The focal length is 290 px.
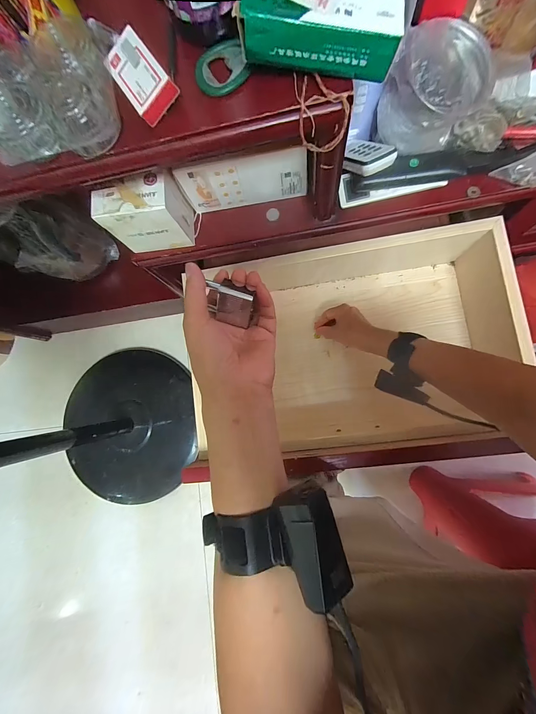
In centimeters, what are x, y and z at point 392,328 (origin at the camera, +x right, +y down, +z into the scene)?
(24.5, -5.7, 56.7)

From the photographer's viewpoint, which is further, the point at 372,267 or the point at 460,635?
the point at 372,267

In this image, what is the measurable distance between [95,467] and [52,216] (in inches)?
23.11

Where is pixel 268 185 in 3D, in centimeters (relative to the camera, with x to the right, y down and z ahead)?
(0.1, -22.7, 38.1)

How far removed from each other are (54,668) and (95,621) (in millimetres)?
199

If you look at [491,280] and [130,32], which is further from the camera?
[491,280]

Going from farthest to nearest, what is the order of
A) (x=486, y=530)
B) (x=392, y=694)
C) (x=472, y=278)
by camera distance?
1. (x=472, y=278)
2. (x=486, y=530)
3. (x=392, y=694)

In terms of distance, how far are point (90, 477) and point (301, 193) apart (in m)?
0.817

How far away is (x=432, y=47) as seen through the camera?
0.902ft

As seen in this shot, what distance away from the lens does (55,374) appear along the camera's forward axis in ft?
3.018

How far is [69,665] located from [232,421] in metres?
1.103

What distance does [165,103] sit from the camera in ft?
0.808

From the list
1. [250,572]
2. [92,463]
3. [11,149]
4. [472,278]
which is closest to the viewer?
[250,572]

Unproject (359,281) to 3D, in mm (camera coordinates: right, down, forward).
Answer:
(186, -154, 586)

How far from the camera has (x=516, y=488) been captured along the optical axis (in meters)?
0.475

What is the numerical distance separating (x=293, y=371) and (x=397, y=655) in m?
0.410

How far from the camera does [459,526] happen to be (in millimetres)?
504

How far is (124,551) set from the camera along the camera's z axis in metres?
0.749

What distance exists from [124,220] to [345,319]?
34.8cm

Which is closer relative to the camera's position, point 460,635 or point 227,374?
point 227,374

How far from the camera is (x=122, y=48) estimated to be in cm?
24.6

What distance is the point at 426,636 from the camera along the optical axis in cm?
24.2

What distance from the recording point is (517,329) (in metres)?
0.428
